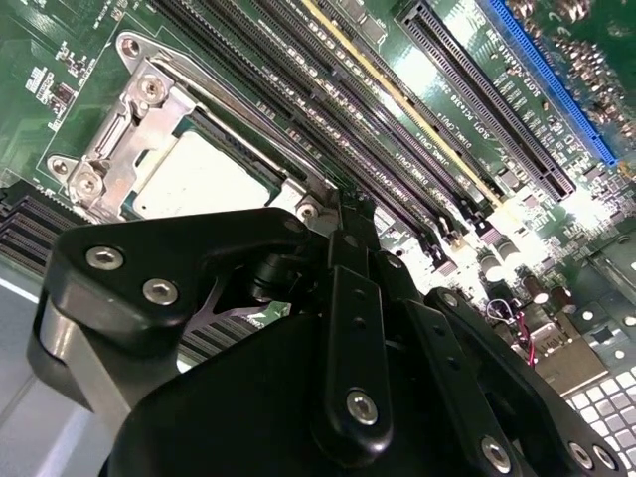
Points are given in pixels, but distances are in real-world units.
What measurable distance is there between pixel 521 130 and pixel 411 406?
101 millimetres

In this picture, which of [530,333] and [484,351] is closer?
[484,351]

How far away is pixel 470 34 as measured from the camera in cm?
12.5

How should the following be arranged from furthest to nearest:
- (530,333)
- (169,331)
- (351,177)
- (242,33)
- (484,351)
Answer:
(530,333), (351,177), (242,33), (484,351), (169,331)

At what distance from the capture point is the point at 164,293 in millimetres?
74

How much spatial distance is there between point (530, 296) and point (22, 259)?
0.23 meters

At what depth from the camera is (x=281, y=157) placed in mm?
146

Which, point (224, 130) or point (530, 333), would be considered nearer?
point (224, 130)

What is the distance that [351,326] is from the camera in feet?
0.27

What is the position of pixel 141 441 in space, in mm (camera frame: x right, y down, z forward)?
(-24, 28, 53)

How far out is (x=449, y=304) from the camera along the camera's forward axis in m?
0.12

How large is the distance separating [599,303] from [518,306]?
0.04 metres

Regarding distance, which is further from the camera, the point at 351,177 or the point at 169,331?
the point at 351,177

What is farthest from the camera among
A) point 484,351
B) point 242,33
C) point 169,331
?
point 242,33

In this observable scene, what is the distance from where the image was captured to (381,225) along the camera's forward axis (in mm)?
163

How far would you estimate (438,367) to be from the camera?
80mm

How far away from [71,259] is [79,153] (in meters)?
0.10

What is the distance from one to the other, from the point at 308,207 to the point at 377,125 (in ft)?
0.13

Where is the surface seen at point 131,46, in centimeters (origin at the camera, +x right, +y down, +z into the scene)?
(-6.1, -6.2, 12.8)

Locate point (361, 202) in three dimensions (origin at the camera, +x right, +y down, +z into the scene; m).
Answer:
(0.017, -0.013, 0.151)

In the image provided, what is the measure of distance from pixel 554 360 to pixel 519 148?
10.3cm

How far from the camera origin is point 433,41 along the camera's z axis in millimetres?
122

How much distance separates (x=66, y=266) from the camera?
2.72 inches
